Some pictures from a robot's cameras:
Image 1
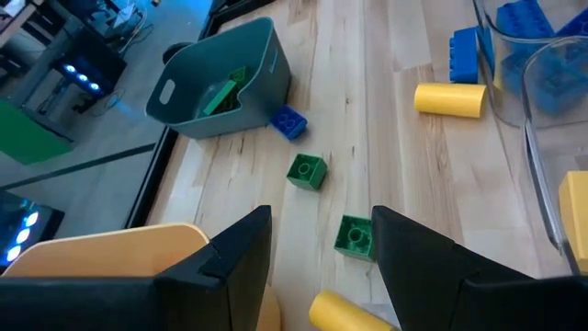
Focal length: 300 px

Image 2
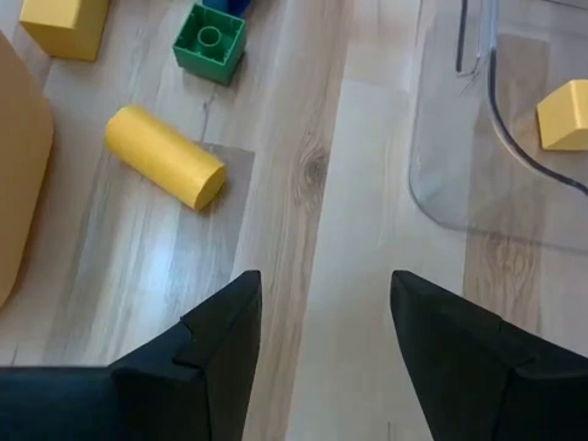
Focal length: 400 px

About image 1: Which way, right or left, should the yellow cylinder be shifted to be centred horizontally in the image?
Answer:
left
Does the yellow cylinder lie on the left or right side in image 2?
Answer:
left
